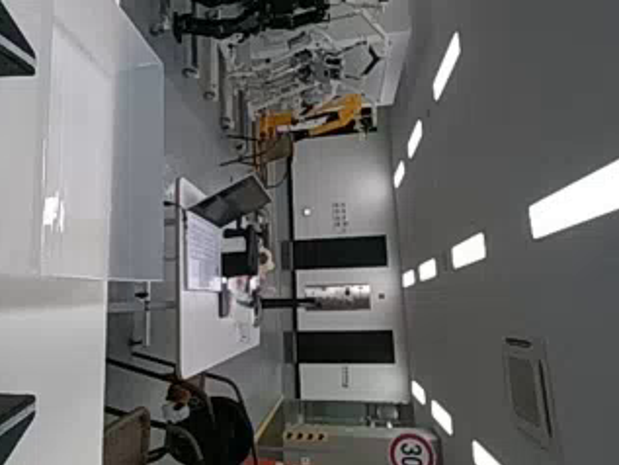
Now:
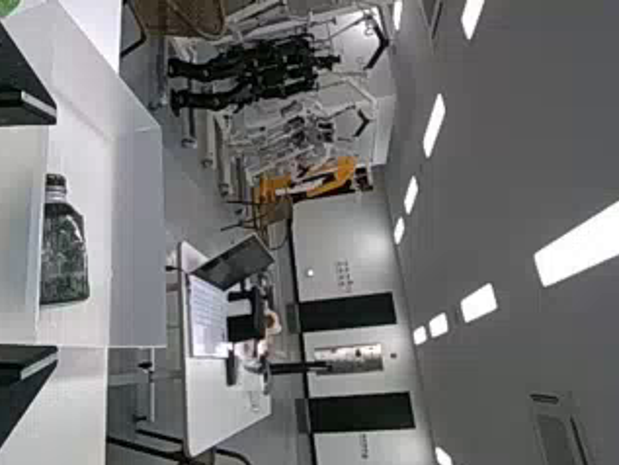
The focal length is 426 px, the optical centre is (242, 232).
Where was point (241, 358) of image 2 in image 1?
[233, 292]
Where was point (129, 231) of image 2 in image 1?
[128, 169]
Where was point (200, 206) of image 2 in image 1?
[199, 139]
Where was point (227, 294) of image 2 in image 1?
[223, 231]
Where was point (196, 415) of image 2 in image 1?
[188, 342]
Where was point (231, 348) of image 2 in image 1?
[224, 283]
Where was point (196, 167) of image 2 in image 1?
[197, 98]
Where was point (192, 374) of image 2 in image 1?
[186, 305]
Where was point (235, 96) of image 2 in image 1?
[241, 24]
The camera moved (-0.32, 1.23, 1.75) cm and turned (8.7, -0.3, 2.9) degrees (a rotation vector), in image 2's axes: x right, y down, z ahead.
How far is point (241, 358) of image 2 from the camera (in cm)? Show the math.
Same point in image 1: (233, 292)
Lens distortion: small
Without the rotation = (233, 292) rotated by (-8.7, 0.3, -2.9) degrees = (240, 360)
Shift in y = 360 - 358 = 2 px, too small to triangulate
Depth by eye ~ 166.7 cm
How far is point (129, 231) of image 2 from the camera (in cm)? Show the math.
Same point in image 1: (128, 169)
Lens distortion: small
Without the rotation = (128, 169) rotated by (-8.7, 0.3, -2.9) degrees = (130, 240)
Shift in y = 240 - 231 = 9 px, too small to triangulate
Depth by eye ~ 62.2 cm
